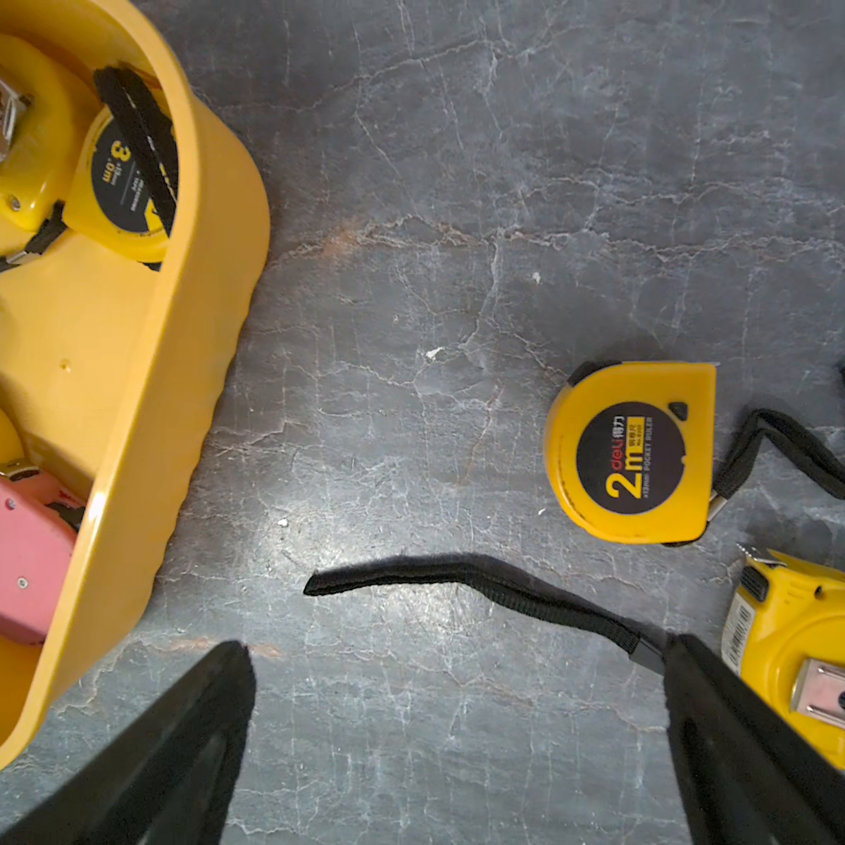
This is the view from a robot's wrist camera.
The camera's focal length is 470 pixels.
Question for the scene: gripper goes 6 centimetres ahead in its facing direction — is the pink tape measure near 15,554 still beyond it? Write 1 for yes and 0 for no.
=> 1
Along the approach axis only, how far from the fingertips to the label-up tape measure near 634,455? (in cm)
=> 7.3 centimetres
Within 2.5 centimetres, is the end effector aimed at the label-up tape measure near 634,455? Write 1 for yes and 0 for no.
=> 0
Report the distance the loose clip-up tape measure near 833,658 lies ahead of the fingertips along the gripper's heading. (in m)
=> 0.044 metres
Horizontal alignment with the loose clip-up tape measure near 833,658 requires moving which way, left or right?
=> right
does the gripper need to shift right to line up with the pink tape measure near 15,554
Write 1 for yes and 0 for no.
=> 0
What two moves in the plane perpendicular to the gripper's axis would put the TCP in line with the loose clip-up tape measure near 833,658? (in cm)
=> 12.4 centimetres to the right; 4.9 centimetres down
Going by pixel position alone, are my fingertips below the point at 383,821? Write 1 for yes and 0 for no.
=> 0
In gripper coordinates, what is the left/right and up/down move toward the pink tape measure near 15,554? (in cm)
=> 18.1 centimetres to the left; 4.8 centimetres down
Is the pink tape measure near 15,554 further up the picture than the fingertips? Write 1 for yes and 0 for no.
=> 1
